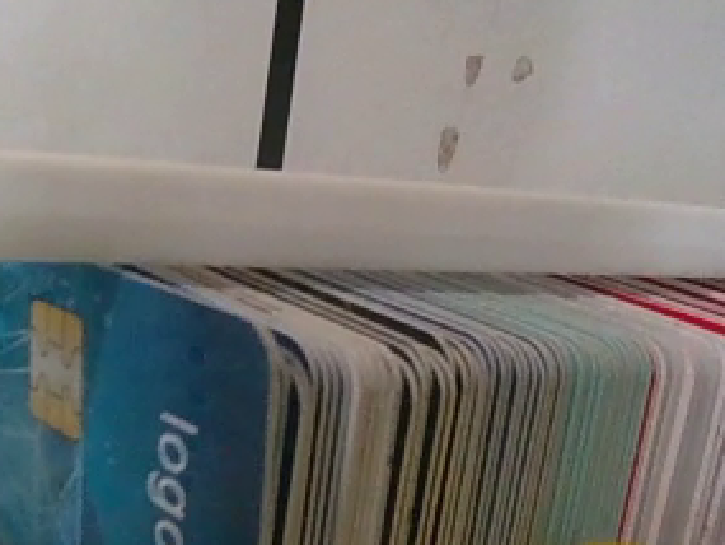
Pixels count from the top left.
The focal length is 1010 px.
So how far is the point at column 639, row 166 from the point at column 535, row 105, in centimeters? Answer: That's roughly 2.8 centimeters.
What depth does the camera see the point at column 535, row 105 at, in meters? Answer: The camera is 0.153 meters from the point at column 535, row 105.
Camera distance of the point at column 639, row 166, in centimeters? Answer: Looks like 17.1 centimeters.
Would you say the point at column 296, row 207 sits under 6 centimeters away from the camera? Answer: no
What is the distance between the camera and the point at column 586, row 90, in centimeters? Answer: About 15.9 centimeters.
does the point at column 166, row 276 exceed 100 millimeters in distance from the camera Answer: no
